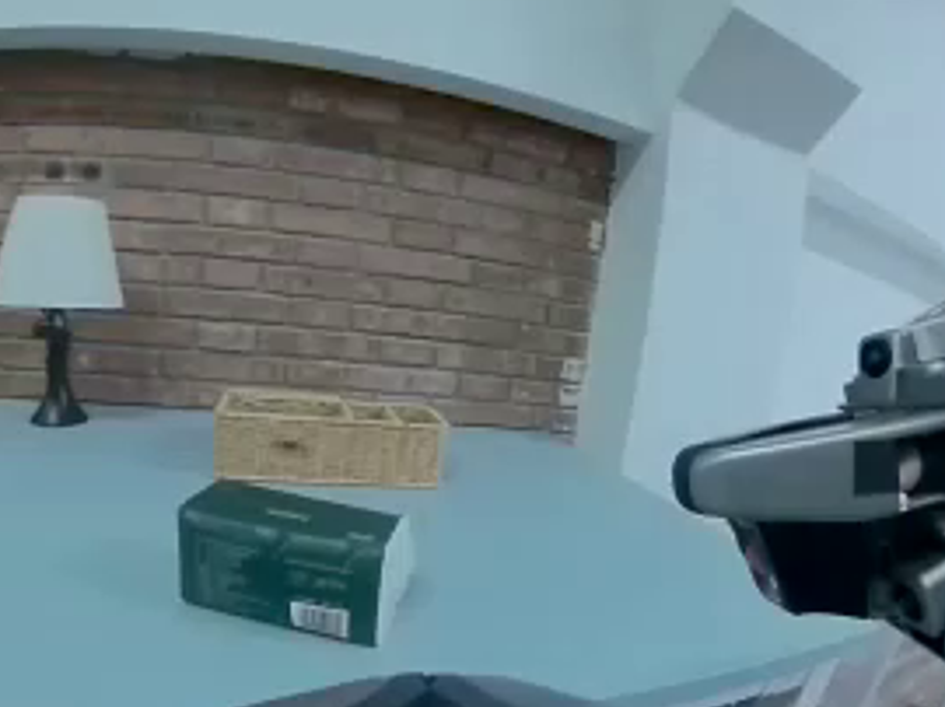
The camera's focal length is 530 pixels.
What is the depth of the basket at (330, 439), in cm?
68.6
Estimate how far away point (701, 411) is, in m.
1.037
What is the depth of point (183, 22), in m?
0.697
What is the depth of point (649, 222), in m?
0.967
